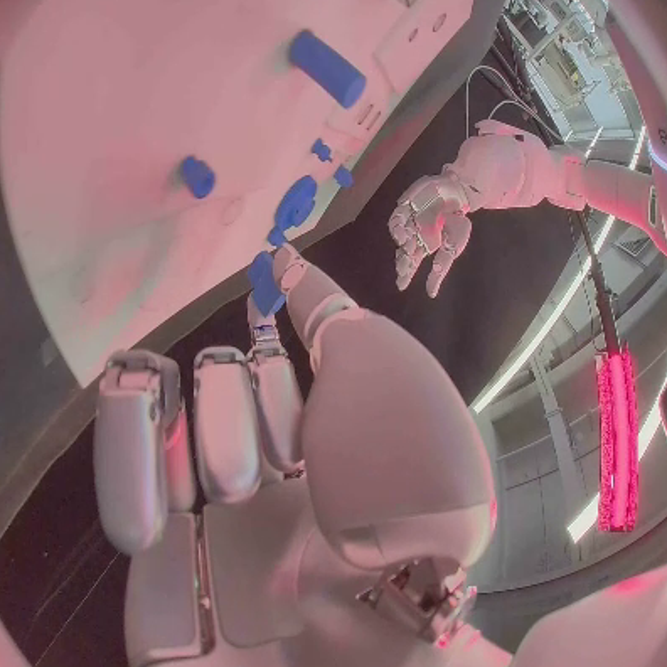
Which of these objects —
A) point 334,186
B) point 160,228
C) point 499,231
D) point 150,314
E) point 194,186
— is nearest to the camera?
point 194,186

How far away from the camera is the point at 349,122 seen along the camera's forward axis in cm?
19.6

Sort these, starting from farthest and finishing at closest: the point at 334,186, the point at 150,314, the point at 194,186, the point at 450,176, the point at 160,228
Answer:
the point at 334,186 > the point at 450,176 > the point at 150,314 > the point at 160,228 > the point at 194,186

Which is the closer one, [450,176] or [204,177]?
[204,177]

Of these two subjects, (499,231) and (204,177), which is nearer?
(204,177)

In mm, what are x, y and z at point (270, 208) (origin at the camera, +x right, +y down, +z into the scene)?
(-66, -107, 221)

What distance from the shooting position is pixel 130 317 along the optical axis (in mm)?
127

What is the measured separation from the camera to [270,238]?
260mm

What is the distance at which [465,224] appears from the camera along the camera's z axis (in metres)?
0.251

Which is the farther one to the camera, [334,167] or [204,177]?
[334,167]

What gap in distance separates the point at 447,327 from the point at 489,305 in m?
0.266

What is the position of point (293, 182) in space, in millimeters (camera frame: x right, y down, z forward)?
(-41, -131, 223)

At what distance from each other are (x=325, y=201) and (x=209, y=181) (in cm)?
31.2

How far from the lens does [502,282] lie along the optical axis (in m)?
1.026

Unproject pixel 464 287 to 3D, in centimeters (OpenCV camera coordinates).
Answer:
(67.5, -19.4, 106.4)

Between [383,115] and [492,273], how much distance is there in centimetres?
108.5

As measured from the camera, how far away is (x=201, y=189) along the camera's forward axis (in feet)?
0.275

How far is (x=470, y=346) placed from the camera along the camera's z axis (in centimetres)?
116.7

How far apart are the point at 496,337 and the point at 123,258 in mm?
1490

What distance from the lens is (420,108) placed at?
0.358m

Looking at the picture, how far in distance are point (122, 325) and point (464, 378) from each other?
147.1 centimetres

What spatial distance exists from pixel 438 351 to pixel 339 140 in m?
1.141

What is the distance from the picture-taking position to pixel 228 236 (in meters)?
0.189
